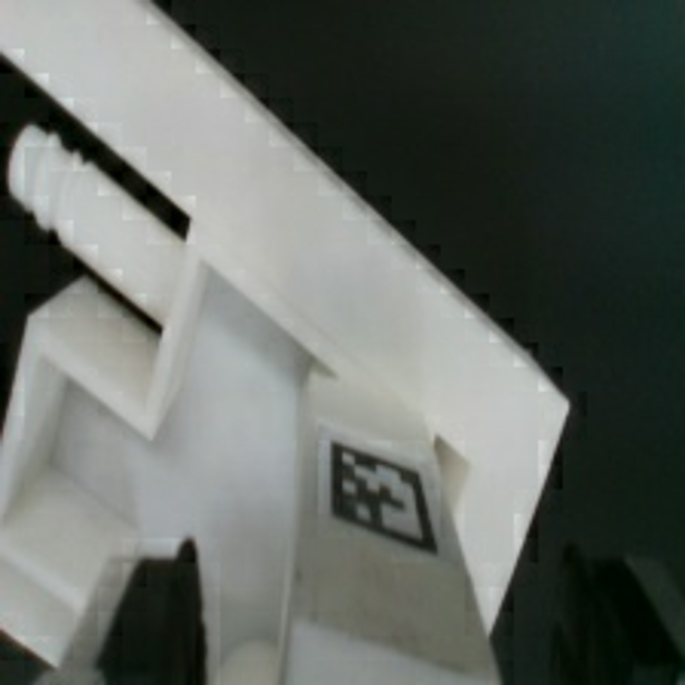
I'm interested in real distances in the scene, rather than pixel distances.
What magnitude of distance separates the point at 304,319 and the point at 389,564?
0.054 m

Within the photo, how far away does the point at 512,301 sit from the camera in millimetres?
155

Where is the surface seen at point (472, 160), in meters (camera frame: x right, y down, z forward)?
(0.038, -0.030, 0.148)

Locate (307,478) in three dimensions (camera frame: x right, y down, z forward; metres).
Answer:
(-0.007, 0.015, 0.090)

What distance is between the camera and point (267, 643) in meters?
0.167

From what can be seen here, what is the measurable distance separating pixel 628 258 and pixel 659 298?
0.045ft

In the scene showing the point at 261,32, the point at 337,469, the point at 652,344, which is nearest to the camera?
the point at 337,469

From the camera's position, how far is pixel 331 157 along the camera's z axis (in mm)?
146

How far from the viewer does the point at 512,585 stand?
0.170m

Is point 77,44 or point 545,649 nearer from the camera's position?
point 77,44

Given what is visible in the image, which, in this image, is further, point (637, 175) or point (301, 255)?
point (637, 175)

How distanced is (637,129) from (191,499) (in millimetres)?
156

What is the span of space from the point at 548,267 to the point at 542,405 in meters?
0.036

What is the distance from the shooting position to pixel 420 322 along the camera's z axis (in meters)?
0.124

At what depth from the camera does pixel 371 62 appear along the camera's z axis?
142mm

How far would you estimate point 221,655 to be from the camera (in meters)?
0.167

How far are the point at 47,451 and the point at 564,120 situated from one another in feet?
0.556

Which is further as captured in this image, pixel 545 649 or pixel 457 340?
pixel 545 649

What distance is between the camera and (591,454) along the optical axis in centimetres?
16.4

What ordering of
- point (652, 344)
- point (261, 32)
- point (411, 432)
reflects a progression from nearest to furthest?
point (411, 432)
point (261, 32)
point (652, 344)

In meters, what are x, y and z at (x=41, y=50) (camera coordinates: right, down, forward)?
(-0.070, -0.037, 0.111)

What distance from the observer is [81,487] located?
157mm

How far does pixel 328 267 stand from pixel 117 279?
2.32 inches
